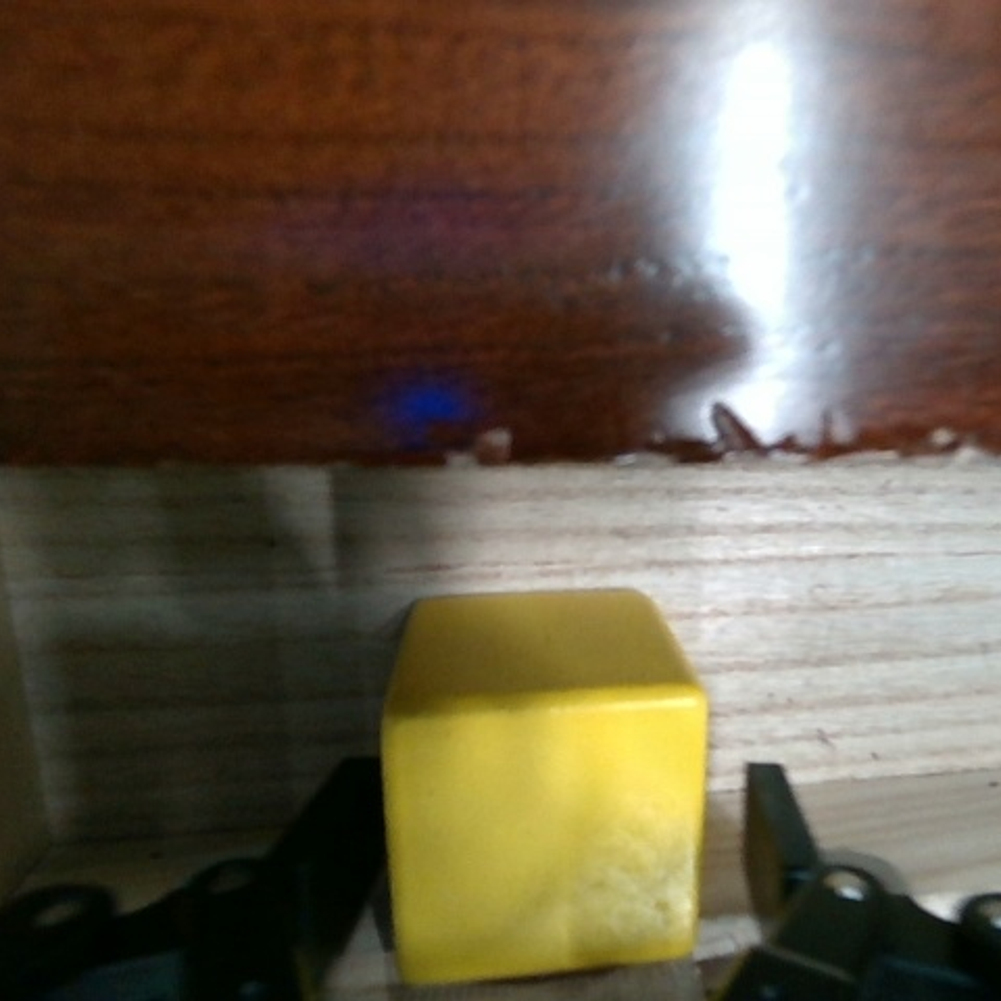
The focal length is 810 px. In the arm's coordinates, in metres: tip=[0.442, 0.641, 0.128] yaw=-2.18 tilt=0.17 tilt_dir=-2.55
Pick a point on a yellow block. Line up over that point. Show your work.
Yellow block: pixel (547, 803)
Going straight down, the gripper lands at: (569, 797)
Gap right in the picture ≈ -0.007 m
Gap up in the picture ≈ 0.019 m
Picture right, in the arm's axes = (cos(yaw), sin(yaw)) = (cos(-2.18), sin(-2.18)) = (-0.572, -0.820)
Picture up, in the arm's axes = (-sin(yaw), cos(yaw)) = (0.820, -0.572)
Move = gap right × picture right + gap up × picture up = -0.007 × (-0.572, -0.820) + 0.019 × (0.820, -0.572) = (0.020, -0.005) m
Goal = tip + move = (0.442, 0.641) + (0.020, -0.005) = (0.462, 0.636) m
Length of the move = √(0.020² + (-0.005)²) = 0.021 m
Already lined up (within 0.02 m)? 0.021 ≥ 0.02, so no
